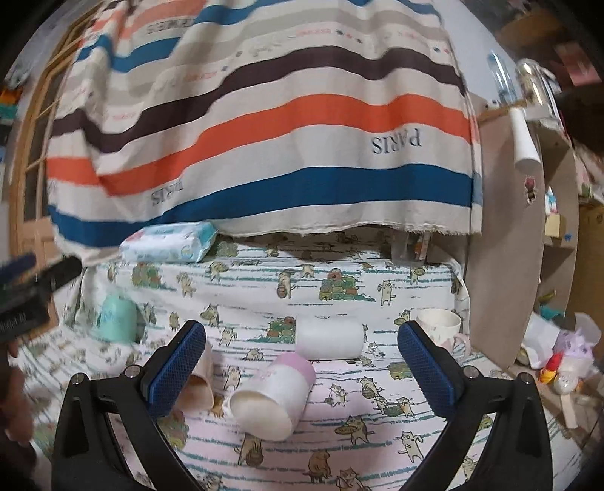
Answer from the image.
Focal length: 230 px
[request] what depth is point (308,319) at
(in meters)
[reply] 0.369
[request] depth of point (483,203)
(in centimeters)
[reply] 37.4
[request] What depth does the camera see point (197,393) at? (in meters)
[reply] 0.268
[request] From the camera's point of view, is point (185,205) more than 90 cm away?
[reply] No
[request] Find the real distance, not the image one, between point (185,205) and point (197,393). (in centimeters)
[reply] 39.5
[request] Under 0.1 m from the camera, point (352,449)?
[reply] No
